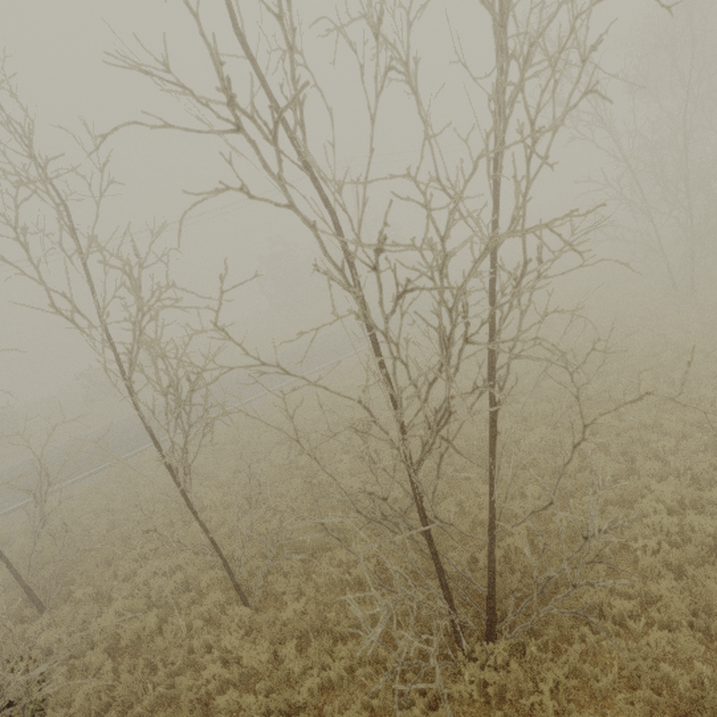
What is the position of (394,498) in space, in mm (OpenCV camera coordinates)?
(991, 3902, 11559)

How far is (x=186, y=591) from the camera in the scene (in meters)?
10.3

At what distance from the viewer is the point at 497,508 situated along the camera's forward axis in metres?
9.54

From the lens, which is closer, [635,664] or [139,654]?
[635,664]

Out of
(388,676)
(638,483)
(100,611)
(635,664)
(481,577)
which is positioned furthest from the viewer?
(100,611)

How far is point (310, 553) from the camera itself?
10207 mm

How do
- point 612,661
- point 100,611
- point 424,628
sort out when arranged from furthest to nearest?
point 100,611
point 424,628
point 612,661

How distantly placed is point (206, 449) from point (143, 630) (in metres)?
8.89

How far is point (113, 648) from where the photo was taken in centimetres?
935

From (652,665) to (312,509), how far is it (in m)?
8.20

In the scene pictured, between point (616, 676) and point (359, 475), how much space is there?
770 centimetres

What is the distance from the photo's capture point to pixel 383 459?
42.2 ft

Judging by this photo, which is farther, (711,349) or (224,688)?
(711,349)

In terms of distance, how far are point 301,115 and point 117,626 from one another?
11.1 meters

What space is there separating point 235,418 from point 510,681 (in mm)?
16719

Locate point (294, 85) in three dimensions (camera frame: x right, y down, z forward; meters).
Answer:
(-0.70, -2.99, 4.80)

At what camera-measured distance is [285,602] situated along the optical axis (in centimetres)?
924

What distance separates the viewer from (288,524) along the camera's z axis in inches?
449

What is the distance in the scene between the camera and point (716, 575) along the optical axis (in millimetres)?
6449

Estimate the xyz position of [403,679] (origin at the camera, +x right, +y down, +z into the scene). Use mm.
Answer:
(753, 5367, 6851)

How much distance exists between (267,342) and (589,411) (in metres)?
26.2

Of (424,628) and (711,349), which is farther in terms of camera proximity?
(711,349)
